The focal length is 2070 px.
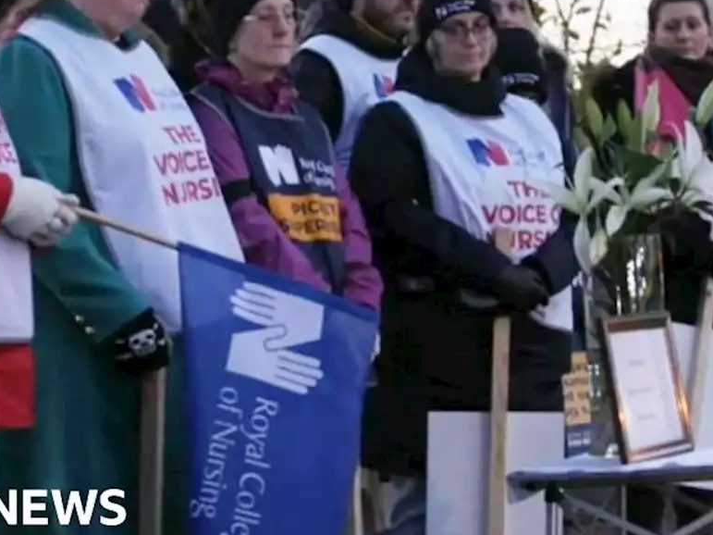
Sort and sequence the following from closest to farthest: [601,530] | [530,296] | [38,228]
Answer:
[38,228], [530,296], [601,530]

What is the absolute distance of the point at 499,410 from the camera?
504 centimetres

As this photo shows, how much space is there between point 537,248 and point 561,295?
16 centimetres

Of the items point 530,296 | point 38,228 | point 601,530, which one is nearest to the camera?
point 38,228

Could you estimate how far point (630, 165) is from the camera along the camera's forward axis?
5.22 meters

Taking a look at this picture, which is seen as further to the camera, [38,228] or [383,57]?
[383,57]

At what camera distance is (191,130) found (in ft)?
14.4

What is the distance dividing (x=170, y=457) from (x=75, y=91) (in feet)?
2.56

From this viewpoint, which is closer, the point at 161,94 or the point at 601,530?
the point at 161,94

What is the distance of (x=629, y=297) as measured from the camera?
521cm

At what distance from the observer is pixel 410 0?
5.92 meters

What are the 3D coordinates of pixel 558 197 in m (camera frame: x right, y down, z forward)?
(0.50, -0.17, 5.14)

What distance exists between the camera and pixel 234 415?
4.18m

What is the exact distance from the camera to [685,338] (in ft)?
18.1

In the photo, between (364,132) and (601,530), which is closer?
(364,132)

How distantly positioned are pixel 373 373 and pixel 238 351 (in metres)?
1.21

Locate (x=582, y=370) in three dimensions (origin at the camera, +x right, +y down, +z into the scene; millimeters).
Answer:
(585, 267, 5354)

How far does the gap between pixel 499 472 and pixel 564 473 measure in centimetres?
19

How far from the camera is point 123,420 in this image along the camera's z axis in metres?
4.28

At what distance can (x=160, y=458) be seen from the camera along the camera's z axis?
4.23 m

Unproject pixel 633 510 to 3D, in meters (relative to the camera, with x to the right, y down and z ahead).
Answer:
(0.79, 0.69, 5.92)

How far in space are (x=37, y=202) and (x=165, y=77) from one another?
0.76 metres

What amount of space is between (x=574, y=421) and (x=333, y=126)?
42.7 inches
